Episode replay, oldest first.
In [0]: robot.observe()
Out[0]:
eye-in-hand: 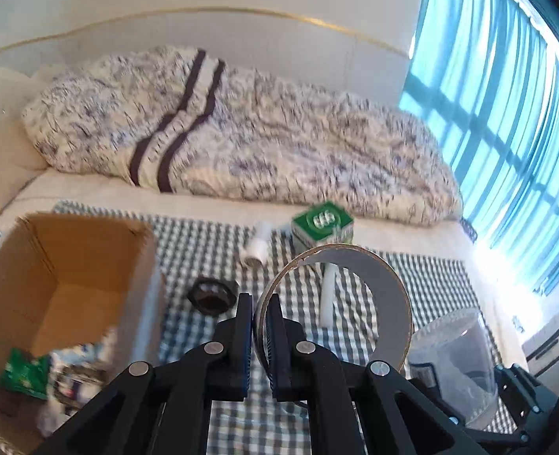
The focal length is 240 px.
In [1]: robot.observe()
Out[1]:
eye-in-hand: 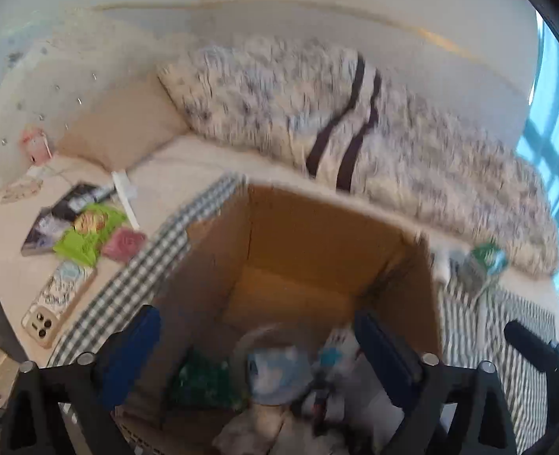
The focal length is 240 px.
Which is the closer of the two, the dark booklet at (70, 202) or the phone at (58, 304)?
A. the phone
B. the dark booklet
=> A
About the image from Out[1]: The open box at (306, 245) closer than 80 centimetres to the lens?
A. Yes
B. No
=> A
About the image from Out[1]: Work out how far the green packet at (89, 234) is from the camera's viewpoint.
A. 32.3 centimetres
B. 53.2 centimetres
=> A
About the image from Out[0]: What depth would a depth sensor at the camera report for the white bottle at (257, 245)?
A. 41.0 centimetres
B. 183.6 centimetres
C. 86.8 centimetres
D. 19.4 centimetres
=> A
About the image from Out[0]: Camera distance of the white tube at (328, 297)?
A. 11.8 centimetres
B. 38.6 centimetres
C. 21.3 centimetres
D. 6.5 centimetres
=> B
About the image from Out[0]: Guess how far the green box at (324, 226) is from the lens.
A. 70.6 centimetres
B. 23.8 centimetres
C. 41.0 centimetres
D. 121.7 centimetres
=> C
